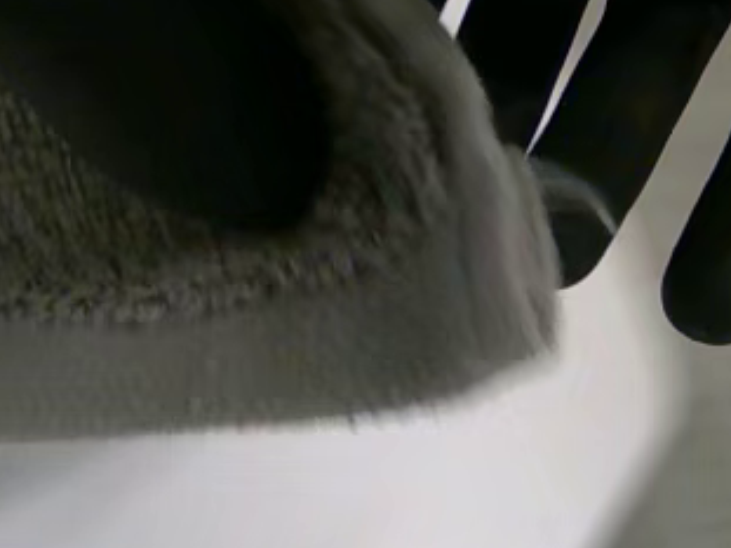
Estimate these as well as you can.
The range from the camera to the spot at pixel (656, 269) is 67.8 centimetres.
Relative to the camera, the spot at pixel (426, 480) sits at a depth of 42.6 centimetres.
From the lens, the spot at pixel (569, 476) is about 53.0 centimetres away.
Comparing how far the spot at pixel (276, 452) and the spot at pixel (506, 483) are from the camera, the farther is the spot at pixel (506, 483).
